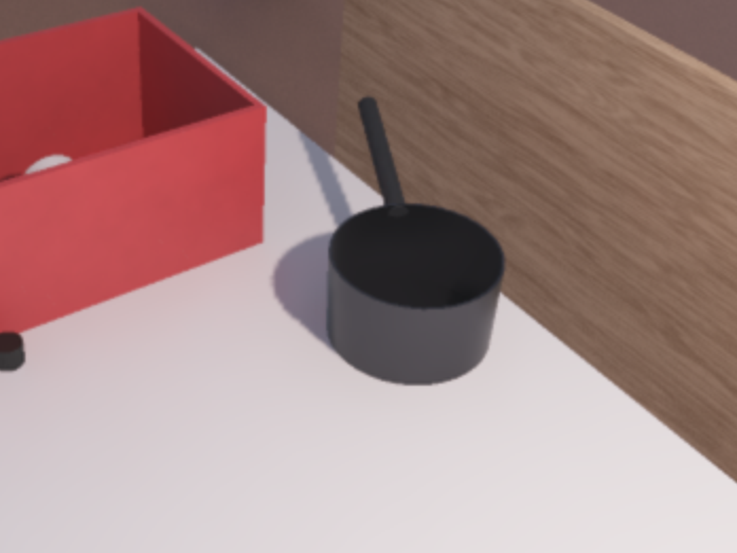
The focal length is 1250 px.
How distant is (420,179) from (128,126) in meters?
0.499

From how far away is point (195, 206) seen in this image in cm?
126.1

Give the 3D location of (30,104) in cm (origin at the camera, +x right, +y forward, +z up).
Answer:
(-37.5, 137.5, 19.0)

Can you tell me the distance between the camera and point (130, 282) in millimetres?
1262

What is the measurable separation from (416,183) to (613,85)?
0.454 m

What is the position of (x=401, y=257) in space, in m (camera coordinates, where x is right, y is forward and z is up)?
(0.034, 1.297, 0.020)

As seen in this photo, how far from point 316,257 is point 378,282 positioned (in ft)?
0.258

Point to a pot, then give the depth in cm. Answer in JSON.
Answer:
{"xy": [409, 274], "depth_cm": 131.0}

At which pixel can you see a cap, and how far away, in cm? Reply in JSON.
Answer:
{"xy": [7, 352], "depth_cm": 115.0}

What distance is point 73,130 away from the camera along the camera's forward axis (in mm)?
1428

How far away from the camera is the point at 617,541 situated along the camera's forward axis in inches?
41.55

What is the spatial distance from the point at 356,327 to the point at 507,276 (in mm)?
592

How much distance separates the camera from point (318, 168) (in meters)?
1.475

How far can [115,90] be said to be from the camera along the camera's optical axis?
1.434 m

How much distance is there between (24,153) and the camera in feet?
4.608

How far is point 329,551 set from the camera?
3.364 feet
